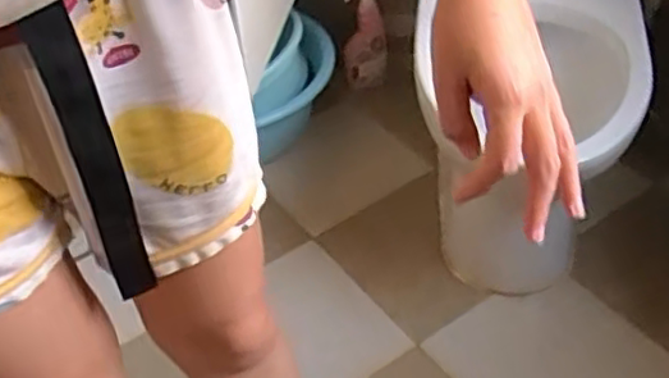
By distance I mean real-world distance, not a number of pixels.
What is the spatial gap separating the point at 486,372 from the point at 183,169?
88.2cm

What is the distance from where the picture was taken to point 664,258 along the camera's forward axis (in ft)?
4.183

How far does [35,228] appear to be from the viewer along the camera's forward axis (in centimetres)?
58.9

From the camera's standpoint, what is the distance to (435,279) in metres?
1.362

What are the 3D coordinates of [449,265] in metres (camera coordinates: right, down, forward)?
(0.203, 0.135, 1.353)

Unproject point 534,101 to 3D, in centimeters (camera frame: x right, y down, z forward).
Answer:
(11.5, -5.0, 44.0)

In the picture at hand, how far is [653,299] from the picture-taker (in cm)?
123.6

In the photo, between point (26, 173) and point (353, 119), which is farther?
point (353, 119)

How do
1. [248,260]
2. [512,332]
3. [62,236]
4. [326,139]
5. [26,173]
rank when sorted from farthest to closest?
[326,139]
[512,332]
[248,260]
[62,236]
[26,173]

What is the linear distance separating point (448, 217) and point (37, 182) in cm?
92.0

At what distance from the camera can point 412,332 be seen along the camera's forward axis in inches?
52.57

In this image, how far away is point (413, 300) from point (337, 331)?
181mm

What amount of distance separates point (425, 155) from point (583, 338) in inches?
18.52

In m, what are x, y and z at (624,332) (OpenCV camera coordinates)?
(0.460, 0.227, 1.217)

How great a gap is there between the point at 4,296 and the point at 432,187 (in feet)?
3.330

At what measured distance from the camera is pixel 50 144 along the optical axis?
1.791ft

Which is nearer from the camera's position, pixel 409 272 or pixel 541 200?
pixel 541 200

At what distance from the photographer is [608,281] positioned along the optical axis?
4.206ft

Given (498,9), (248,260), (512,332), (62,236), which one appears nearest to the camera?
(498,9)

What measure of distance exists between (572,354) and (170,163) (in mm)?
896

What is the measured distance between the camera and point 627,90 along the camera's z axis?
1.119m

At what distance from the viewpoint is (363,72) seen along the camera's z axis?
1699 millimetres

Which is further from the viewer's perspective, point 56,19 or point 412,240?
point 412,240
